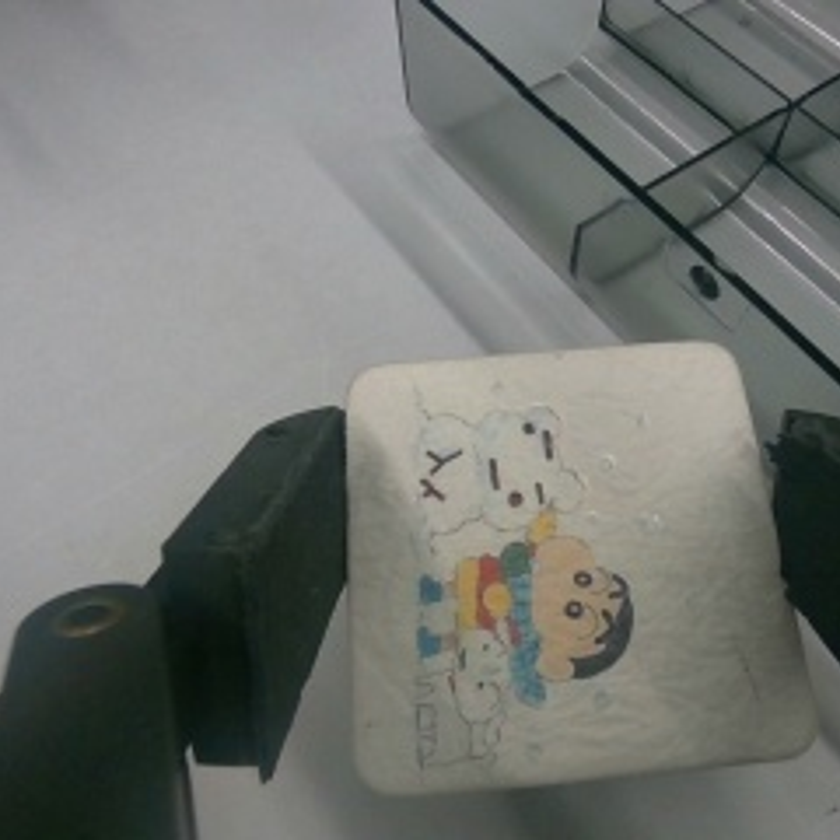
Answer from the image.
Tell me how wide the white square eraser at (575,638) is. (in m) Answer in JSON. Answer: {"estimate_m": 0.049}
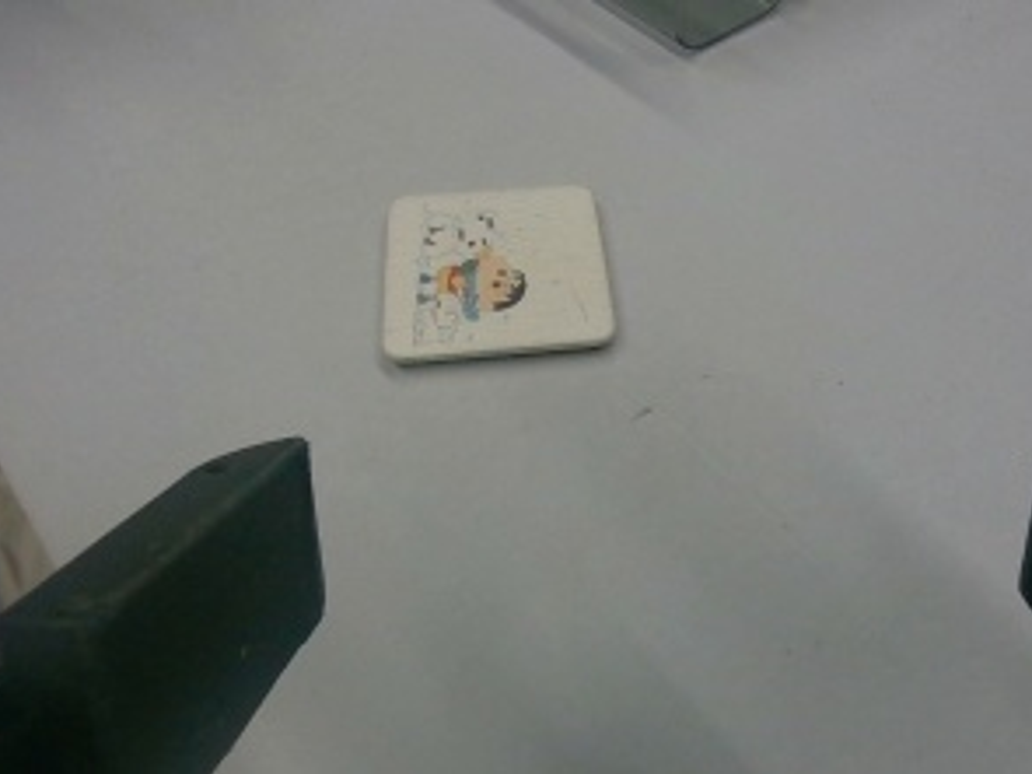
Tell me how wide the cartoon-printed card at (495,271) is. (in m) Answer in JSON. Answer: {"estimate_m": 0.057}
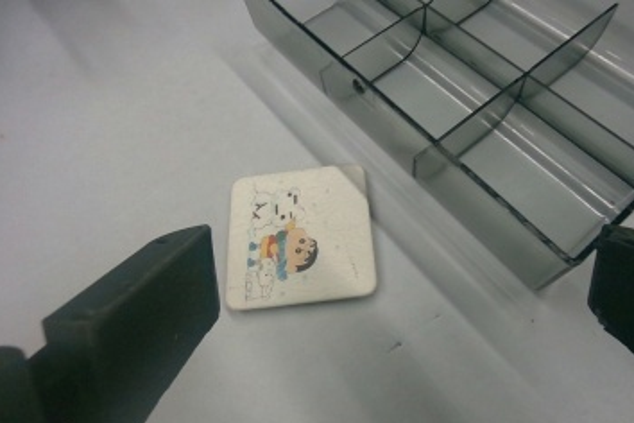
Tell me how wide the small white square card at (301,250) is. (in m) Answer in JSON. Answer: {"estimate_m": 0.057}
